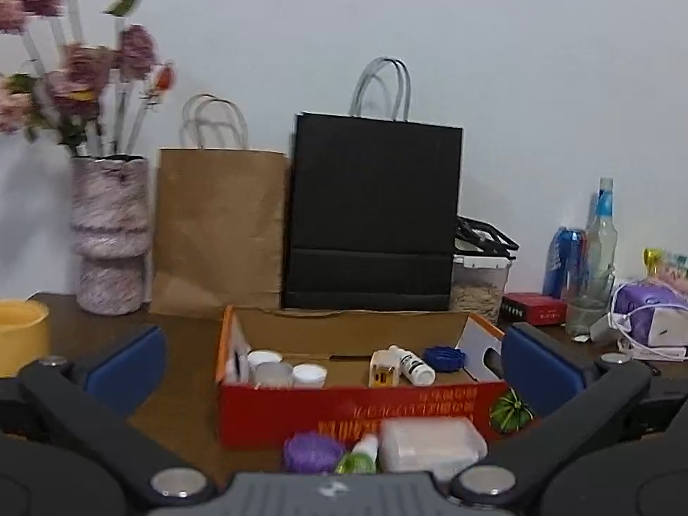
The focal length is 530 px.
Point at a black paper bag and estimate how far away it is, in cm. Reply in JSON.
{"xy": [372, 214], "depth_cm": 78.2}
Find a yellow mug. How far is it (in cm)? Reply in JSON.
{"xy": [2, 334], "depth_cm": 45.0}
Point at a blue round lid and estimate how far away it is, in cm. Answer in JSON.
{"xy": [444, 358], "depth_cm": 64.9}
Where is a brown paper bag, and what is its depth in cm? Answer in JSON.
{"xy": [218, 231], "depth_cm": 79.6}
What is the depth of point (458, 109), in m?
0.896
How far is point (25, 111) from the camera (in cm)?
62.0
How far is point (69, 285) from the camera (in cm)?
83.9
